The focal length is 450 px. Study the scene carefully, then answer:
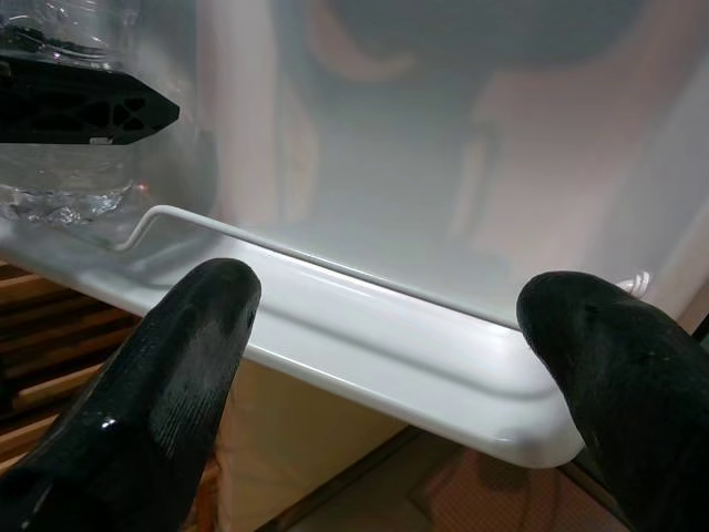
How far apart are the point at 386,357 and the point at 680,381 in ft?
0.425

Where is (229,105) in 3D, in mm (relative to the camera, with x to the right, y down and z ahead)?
(-62, -77, 217)

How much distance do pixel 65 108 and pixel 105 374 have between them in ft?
0.451

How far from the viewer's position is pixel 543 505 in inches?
34.43

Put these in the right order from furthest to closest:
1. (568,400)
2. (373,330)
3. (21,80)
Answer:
(373,330)
(21,80)
(568,400)

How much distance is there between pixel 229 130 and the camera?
223 mm

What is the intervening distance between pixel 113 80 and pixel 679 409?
0.192 metres

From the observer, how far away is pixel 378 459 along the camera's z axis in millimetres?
895

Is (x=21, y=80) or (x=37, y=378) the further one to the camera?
(x=37, y=378)

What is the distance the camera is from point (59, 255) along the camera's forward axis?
20.3 centimetres

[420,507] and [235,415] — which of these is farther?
[420,507]

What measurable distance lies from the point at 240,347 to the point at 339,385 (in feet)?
0.291

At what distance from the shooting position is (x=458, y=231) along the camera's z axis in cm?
20.5

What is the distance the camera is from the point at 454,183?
198 mm

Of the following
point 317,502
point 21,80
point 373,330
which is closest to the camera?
point 21,80

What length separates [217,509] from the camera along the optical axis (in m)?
0.652

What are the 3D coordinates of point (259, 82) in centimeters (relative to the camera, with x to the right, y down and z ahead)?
(-4.6, -8.6, 21.1)

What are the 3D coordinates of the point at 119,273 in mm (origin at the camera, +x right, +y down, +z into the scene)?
(-108, 4, 201)

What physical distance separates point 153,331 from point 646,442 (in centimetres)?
7.4

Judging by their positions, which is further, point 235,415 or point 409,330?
point 235,415

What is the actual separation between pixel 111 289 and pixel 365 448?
2.425 feet

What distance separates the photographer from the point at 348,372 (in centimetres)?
17.8

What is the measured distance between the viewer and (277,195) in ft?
0.769
